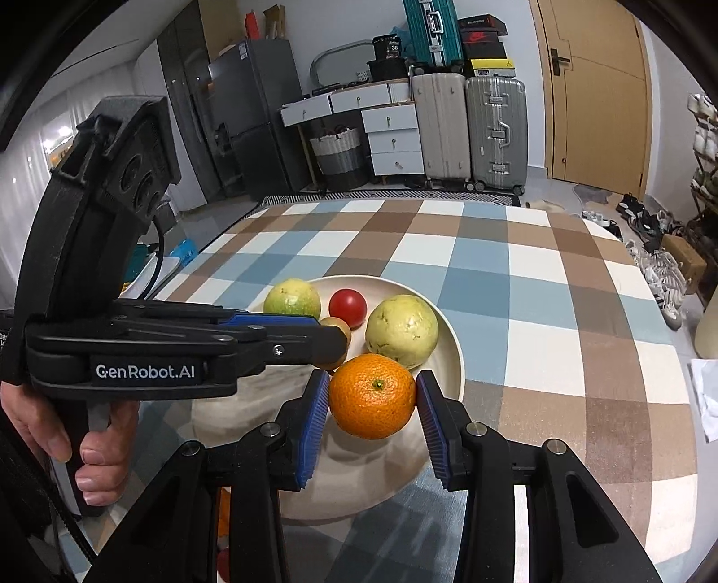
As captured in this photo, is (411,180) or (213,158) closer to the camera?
(411,180)

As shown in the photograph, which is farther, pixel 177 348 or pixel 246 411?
pixel 246 411

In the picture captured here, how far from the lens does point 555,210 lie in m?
1.132

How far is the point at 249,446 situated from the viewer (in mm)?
67

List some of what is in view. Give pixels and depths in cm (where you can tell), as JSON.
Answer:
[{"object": "bench", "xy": [516, 287], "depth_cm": 23.5}, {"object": "wooden door", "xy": [597, 90]}]

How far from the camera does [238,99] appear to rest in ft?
4.811

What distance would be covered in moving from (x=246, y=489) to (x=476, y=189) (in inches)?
69.29

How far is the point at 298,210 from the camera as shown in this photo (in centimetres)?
47.9

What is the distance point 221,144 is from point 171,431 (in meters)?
2.758

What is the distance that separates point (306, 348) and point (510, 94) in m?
1.642

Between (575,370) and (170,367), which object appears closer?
(170,367)

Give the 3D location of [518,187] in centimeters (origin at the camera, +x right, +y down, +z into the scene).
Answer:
(87.3, -73.8, 135.8)

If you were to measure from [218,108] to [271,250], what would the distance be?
8.146 feet

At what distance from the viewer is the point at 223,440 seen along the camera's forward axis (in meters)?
0.159

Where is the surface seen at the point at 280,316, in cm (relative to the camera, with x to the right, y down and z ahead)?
(-5.2, 0.3, 14.9)

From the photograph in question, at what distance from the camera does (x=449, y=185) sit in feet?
5.101

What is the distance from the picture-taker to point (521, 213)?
0.341m

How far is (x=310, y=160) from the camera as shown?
6.224ft
